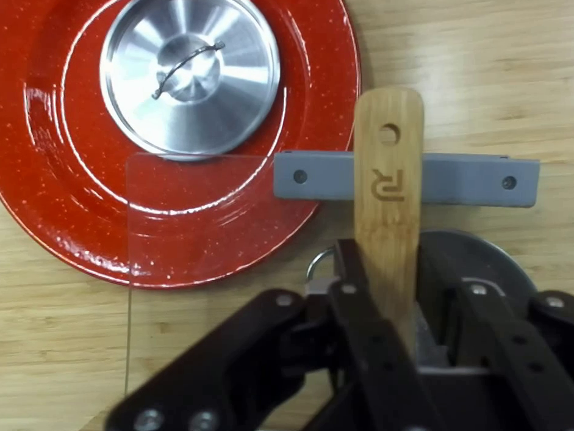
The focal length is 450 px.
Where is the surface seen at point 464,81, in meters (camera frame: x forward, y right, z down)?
(0.287, 0.116, -0.088)

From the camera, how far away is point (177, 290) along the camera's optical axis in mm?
308

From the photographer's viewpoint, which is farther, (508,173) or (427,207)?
(427,207)

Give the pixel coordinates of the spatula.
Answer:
(390, 160)

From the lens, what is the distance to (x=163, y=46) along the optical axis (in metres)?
0.303

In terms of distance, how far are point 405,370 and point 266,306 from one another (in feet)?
0.139

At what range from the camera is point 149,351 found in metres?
0.310

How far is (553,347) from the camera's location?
0.110 metres

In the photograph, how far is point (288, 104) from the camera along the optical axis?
0.297m

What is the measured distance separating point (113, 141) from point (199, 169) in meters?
0.064

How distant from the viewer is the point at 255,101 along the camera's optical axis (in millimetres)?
297

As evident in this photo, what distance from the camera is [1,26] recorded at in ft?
0.989

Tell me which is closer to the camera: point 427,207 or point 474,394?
point 474,394

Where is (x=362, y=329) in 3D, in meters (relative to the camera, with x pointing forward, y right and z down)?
(0.099, 0.017, 0.026)

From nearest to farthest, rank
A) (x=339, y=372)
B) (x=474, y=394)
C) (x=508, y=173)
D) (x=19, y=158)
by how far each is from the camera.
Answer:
(x=474, y=394)
(x=339, y=372)
(x=508, y=173)
(x=19, y=158)

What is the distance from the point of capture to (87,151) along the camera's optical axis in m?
0.315

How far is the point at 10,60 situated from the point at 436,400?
0.333 m

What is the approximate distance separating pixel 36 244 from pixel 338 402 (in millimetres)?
298
